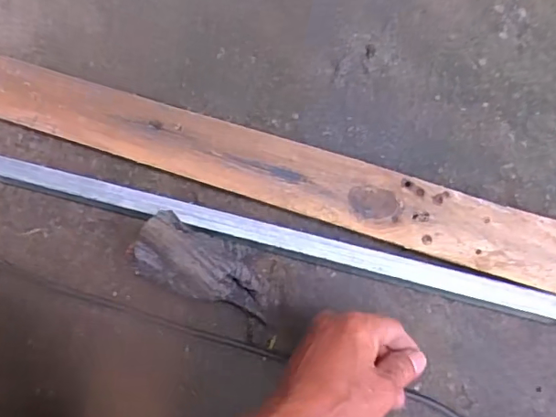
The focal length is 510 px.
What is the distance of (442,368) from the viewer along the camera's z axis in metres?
0.452

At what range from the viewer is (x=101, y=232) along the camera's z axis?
0.492 meters

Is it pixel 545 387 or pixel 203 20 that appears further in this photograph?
pixel 203 20

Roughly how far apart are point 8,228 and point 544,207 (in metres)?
0.506

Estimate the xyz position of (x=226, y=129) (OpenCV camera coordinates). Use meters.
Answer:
(-0.049, -0.074, 0.479)

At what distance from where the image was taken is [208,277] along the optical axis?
43.4 centimetres

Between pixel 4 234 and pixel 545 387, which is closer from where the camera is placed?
pixel 545 387

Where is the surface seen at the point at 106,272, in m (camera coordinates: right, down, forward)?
(-0.166, 0.062, 0.491)

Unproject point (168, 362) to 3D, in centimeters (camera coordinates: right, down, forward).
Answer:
(-10.2, 14.4, 47.4)

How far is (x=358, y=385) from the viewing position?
0.340m

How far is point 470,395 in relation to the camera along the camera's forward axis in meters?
0.447

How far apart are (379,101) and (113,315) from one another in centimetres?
32.4

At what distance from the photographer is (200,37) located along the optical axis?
20.06 inches

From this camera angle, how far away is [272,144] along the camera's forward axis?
0.474m

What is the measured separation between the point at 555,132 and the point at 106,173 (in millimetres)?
421

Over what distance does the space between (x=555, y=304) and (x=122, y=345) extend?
0.383 m

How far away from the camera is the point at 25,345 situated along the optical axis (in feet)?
1.595

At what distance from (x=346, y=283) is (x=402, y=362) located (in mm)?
103

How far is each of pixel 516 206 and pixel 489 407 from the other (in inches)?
6.99

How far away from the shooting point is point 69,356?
483 millimetres

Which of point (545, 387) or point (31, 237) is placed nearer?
point (545, 387)
